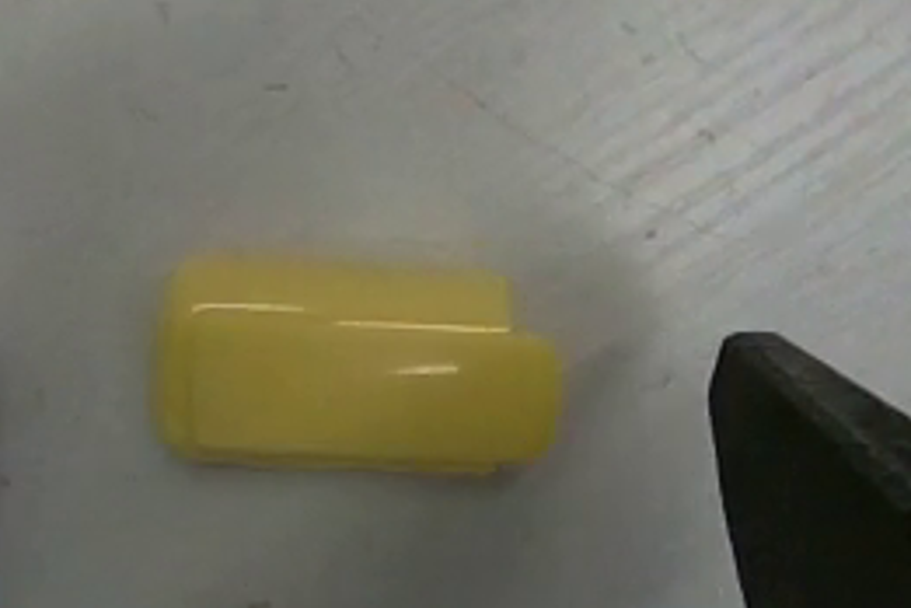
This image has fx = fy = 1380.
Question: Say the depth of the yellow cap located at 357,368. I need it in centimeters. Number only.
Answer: 15.0

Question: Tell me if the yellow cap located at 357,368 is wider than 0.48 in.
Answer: Yep

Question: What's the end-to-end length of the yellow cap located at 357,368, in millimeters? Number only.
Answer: 45

